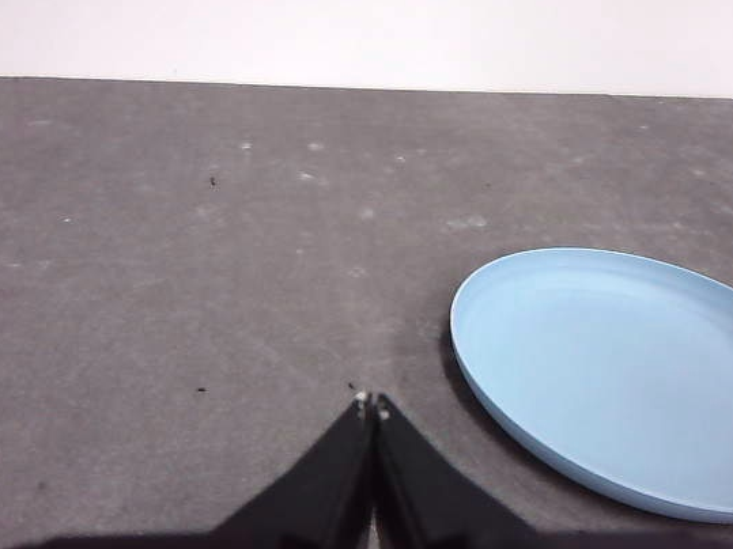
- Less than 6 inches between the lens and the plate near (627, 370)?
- no
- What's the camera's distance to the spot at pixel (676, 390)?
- Close to 12.8 inches.
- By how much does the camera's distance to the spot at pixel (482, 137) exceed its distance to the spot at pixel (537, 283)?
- The gap is 10.4 inches.
